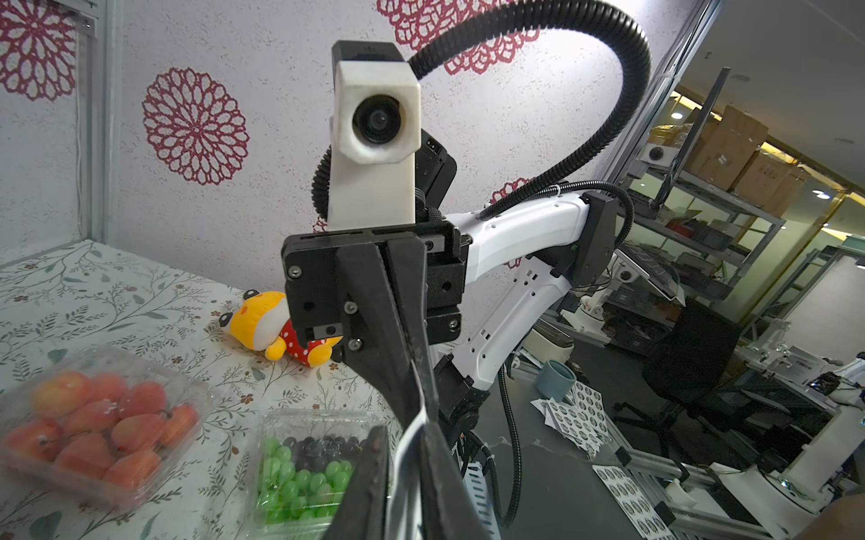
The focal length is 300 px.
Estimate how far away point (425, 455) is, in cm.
7.4
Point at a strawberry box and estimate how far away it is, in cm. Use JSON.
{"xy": [98, 415], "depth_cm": 31.4}
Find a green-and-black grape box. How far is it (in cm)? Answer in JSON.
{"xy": [299, 472], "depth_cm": 35.5}
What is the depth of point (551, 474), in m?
0.552
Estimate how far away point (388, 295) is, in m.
0.125
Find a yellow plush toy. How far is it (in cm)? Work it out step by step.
Pixel: (270, 326)
Opposite edges: (243, 304), (323, 364)
Size in pixels = √((323 - 243)² + (364 - 304)²) = 100 px
Actual size ≈ 17.2 cm
Depth = focal length · actual size / size in pixels = 300 · 17.2 / 100 = 51.6 cm
